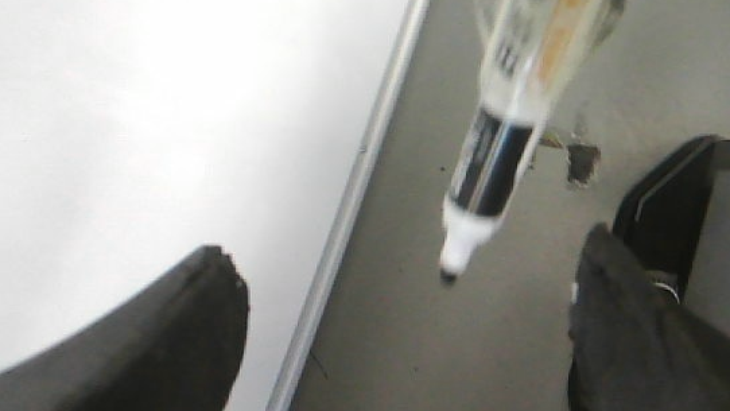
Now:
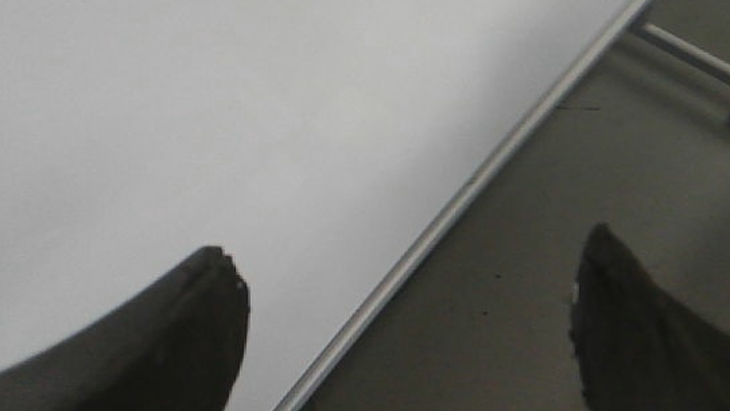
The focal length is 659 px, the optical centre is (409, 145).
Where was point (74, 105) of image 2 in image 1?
out of view
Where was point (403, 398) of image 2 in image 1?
[387, 317]
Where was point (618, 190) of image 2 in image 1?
hidden
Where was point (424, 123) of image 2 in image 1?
[282, 119]
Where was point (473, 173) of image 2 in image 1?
[359, 141]
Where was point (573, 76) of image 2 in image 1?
out of view
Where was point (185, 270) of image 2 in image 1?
on the gripper
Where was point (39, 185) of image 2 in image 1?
out of view
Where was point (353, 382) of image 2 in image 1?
[335, 320]
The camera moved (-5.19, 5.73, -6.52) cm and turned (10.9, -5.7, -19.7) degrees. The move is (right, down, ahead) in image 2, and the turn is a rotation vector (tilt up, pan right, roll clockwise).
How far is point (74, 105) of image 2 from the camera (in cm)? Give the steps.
Same point in image 1: out of view, so can't triangulate
Estimated depth ≈ 33.0 cm
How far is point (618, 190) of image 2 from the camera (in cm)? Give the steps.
Same point in image 1: hidden, so can't triangulate
Estimated depth ≈ 120.5 cm
